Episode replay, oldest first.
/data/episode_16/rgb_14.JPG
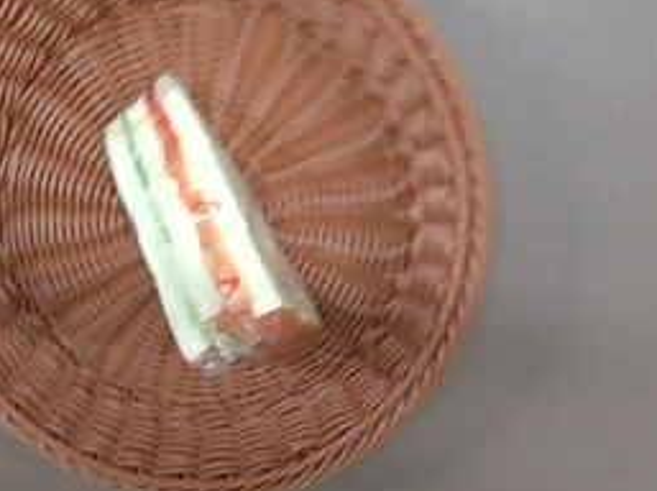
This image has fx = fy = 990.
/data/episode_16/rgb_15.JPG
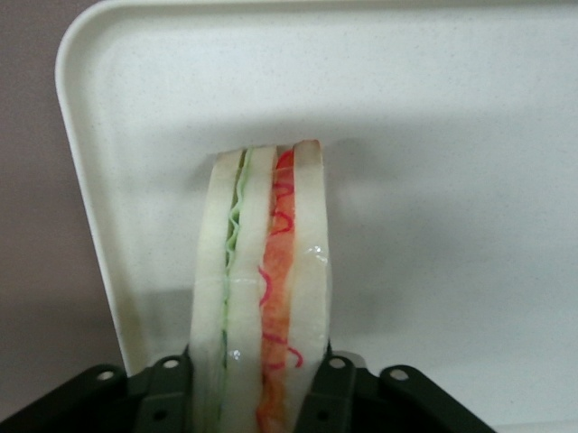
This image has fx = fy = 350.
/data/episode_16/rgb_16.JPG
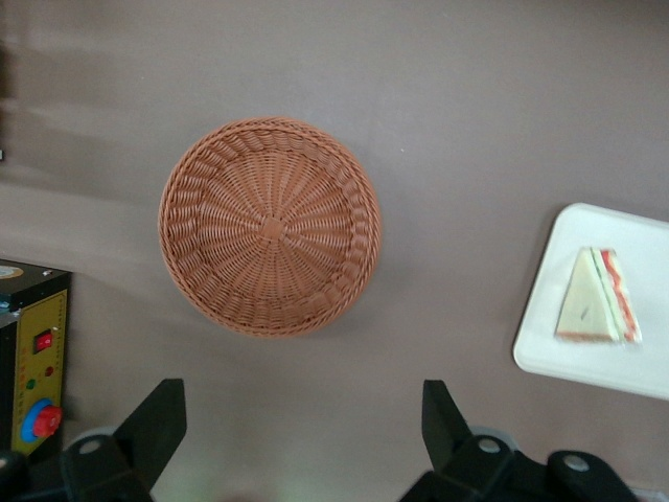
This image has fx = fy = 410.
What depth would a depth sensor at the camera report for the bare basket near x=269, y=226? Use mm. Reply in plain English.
From where the picture was taken, the bare basket near x=269, y=226 is about 574 millimetres away.

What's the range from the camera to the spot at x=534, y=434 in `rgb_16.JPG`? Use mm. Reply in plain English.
The spot at x=534, y=434 in `rgb_16.JPG` sits 663 millimetres from the camera.

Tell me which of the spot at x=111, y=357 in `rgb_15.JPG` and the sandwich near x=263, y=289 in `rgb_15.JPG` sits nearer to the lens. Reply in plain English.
Between the spot at x=111, y=357 in `rgb_15.JPG` and the sandwich near x=263, y=289 in `rgb_15.JPG`, the lens is nearest to the sandwich near x=263, y=289 in `rgb_15.JPG`.

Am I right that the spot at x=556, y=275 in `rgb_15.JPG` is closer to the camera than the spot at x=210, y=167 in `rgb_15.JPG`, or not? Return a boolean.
false

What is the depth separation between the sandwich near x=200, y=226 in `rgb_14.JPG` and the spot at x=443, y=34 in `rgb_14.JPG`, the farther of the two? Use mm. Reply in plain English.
The additional distance from the camera to the spot at x=443, y=34 in `rgb_14.JPG`, beyond the sandwich near x=200, y=226 in `rgb_14.JPG`, is 77 millimetres.

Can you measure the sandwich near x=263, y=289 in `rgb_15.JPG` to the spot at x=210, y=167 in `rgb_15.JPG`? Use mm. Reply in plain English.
The sandwich near x=263, y=289 in `rgb_15.JPG` and the spot at x=210, y=167 in `rgb_15.JPG` are 73 millimetres apart.

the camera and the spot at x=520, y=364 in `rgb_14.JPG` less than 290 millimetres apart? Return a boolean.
false

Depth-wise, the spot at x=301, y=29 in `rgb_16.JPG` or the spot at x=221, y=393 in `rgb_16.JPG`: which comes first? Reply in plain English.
The nearer to the camera, of the spot at x=301, y=29 in `rgb_16.JPG` and the spot at x=221, y=393 in `rgb_16.JPG`, is the spot at x=301, y=29 in `rgb_16.JPG`.

